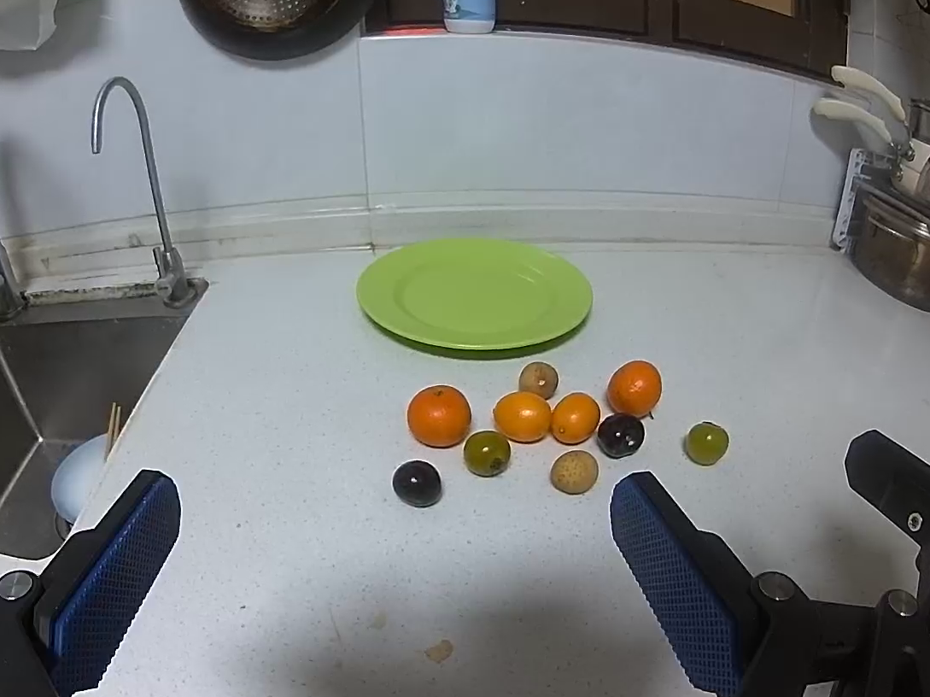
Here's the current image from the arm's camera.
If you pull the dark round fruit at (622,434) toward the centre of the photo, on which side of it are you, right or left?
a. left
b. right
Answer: a. left
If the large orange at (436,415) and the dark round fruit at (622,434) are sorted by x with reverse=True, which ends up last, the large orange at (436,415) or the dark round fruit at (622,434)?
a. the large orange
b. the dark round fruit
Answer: a. the large orange
